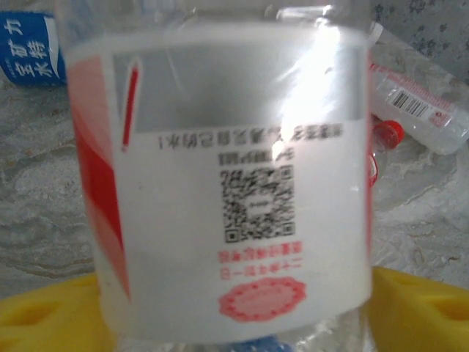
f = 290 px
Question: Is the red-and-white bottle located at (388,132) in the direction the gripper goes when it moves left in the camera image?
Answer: no

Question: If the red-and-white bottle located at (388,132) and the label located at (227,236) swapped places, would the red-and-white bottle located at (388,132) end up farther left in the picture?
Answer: yes

